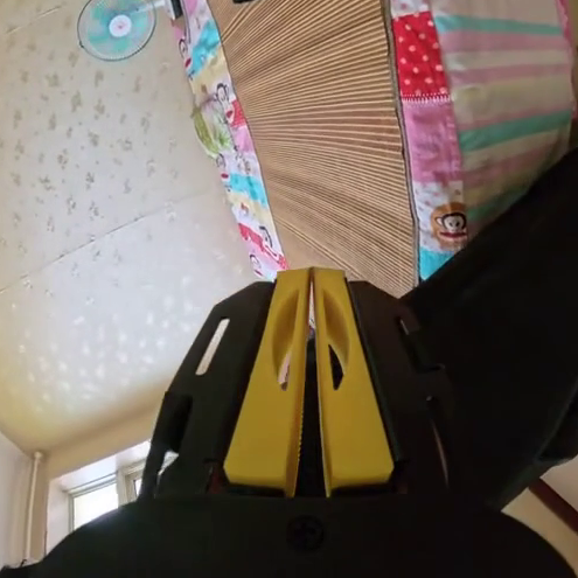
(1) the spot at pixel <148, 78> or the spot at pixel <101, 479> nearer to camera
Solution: The spot at pixel <148, 78>
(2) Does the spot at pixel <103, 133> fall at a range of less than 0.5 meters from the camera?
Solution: No
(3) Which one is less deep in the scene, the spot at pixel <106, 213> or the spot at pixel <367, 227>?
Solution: The spot at pixel <367, 227>
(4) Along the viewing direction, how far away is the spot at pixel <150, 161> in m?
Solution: 1.40 meters
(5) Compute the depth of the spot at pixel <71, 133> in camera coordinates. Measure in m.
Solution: 1.20 meters
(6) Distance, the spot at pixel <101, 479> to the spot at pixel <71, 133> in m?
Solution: 2.13 meters
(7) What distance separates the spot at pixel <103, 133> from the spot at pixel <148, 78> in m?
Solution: 0.32 meters
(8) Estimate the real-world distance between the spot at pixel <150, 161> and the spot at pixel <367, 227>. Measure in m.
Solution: 1.28 meters
